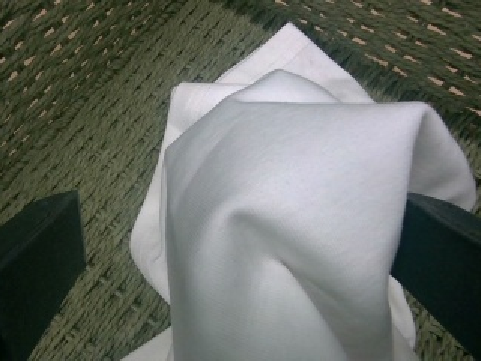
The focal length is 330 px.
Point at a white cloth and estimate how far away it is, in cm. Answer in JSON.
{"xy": [295, 161], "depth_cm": 8.1}
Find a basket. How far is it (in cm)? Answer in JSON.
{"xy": [32, 81], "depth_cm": 15.5}
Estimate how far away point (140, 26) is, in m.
0.20
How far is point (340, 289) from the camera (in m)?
0.08
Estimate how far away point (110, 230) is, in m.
0.16
